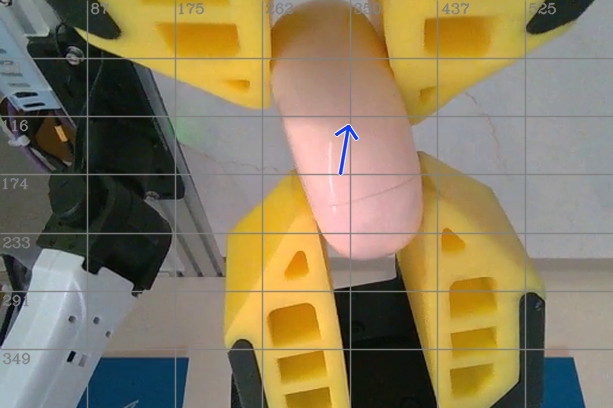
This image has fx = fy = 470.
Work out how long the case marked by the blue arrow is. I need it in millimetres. 42
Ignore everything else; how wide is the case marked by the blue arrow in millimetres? 19
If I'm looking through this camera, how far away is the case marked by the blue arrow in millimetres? 69
